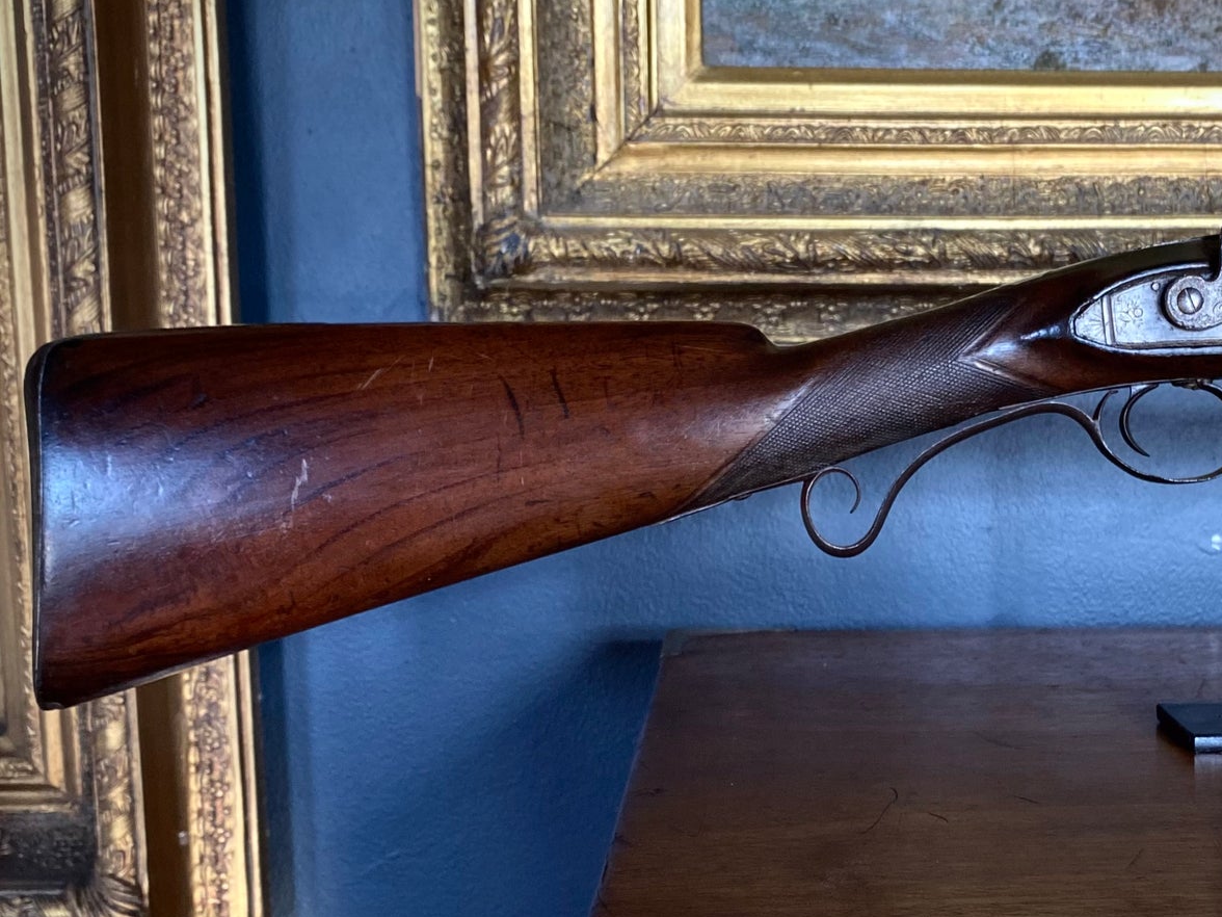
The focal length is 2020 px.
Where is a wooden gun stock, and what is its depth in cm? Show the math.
Location: (410, 463)
Opposite edges: (34, 530), (1033, 388)
Size in pixels = sqrt((1033 - 34)^2 + (530 - 388)^2) = 1009 px
Physical size: about 30.6 cm
Distance = focal length * physical size / size in pixels = 2020 * 30.6 / 1009 = 61.3 cm
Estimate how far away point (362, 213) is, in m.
0.893
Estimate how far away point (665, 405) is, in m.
0.639
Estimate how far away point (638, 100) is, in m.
0.877
